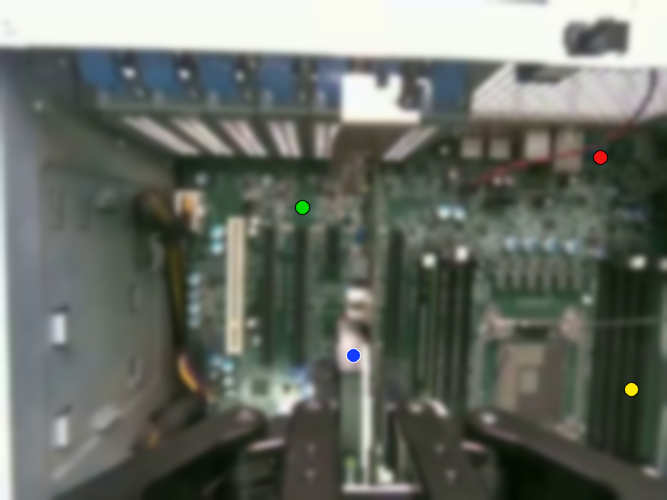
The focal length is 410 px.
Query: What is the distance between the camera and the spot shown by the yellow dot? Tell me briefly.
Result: Roughly 28.1 cm.
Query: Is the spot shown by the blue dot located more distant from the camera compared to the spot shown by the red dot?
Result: No
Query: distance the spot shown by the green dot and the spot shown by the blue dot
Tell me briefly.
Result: approx 14.1 cm
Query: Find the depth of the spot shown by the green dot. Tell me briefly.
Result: 26.7 cm.
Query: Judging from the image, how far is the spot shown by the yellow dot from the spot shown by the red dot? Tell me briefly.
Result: About 16.1 cm.
